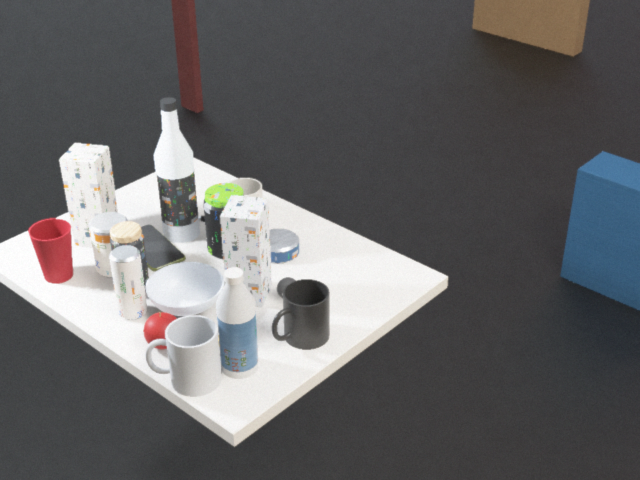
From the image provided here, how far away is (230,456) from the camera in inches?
92.96

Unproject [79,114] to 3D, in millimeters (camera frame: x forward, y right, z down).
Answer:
(4078, -1059, -552)

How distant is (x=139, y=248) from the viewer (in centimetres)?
170.5

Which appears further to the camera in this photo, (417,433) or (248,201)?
(417,433)

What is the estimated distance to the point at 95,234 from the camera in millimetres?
1751

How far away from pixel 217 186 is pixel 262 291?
10.02 inches

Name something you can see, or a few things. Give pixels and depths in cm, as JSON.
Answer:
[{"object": "box", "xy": [248, 243], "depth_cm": 164.6}, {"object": "bottle", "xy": [176, 179], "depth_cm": 182.6}]

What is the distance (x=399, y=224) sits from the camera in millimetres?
3293

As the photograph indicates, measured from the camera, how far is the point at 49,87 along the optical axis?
4328mm

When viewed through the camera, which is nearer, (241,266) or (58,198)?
(241,266)

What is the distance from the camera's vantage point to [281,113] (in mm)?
4073

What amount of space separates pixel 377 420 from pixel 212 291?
2.932ft

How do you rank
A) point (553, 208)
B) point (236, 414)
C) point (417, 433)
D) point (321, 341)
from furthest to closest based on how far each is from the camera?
point (553, 208) > point (417, 433) > point (321, 341) > point (236, 414)

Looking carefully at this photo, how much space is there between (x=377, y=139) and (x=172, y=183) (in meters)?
2.115

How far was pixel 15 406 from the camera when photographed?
2521 millimetres

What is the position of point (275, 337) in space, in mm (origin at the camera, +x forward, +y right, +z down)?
(1588, -76, 167)

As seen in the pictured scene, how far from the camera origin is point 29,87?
14.205 feet

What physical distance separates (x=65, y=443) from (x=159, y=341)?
105.6cm
